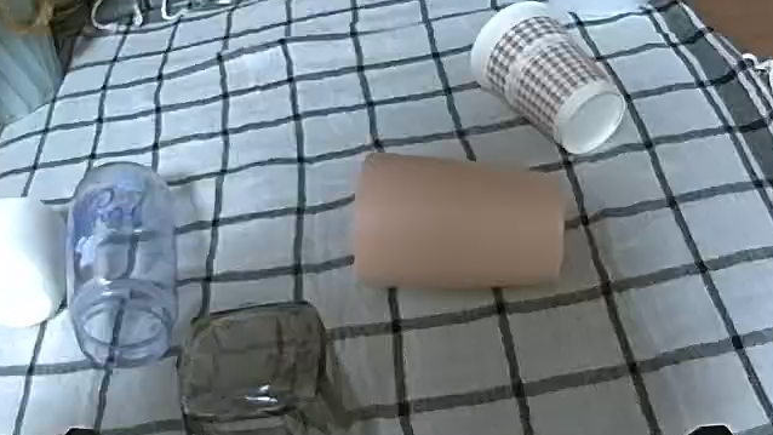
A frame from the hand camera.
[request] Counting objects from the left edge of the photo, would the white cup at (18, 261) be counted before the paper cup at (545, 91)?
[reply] Yes
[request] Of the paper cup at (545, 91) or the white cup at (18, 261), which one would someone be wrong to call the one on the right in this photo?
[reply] The white cup
